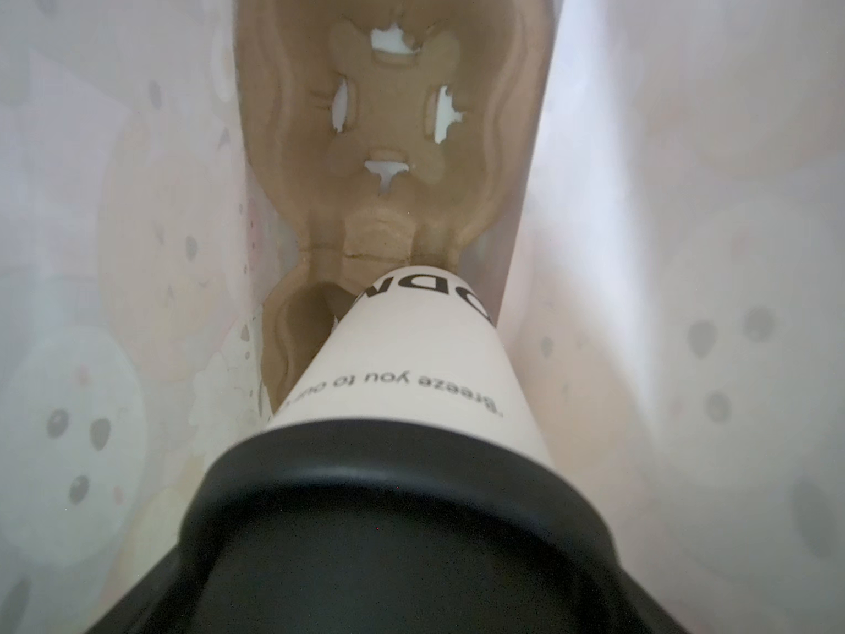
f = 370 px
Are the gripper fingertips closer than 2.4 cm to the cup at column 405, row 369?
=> no
